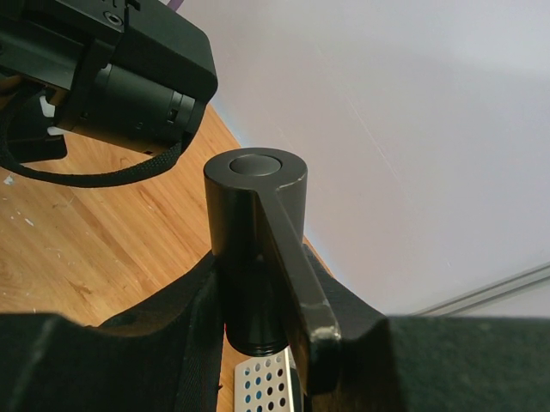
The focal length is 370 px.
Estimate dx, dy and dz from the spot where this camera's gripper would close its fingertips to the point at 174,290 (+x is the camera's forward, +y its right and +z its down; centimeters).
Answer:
(-5.3, -2.2, 0.3)

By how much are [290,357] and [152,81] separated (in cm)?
32.4

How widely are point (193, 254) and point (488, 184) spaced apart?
593 millimetres

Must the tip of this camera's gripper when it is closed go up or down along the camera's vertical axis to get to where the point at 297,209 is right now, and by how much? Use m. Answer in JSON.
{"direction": "up", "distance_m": 0.018}

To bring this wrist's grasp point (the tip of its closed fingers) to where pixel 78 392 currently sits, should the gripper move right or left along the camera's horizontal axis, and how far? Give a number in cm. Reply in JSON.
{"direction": "left", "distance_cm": 1.7}

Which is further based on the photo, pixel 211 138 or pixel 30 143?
pixel 211 138

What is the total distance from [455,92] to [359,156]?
0.688ft

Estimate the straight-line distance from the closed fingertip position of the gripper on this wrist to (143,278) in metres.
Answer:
0.290

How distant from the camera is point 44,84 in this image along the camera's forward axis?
0.533 ft

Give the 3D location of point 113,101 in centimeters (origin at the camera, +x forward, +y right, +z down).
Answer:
(16.5, -7.2, -4.7)

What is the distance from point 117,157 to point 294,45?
0.409 meters

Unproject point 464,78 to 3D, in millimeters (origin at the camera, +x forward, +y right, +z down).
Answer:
(660, 343, -231)

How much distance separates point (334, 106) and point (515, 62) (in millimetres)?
320

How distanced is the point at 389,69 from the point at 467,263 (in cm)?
45.1

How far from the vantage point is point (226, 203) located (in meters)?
0.100

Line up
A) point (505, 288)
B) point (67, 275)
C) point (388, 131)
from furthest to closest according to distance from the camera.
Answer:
point (505, 288) → point (388, 131) → point (67, 275)

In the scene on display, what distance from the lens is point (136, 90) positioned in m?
0.167

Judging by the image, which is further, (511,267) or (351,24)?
(511,267)

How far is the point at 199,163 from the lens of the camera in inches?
23.94

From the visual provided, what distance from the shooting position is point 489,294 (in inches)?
31.48

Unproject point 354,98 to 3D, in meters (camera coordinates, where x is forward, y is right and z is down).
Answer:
(0.710, 0.154, -0.208)

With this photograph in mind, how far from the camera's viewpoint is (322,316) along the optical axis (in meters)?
0.063

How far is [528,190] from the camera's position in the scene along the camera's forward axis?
0.717 metres

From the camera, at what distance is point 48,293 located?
0.308 m

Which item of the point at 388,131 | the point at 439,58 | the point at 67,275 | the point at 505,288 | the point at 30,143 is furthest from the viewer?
the point at 505,288

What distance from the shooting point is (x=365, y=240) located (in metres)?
0.826

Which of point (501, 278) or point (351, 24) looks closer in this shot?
point (351, 24)
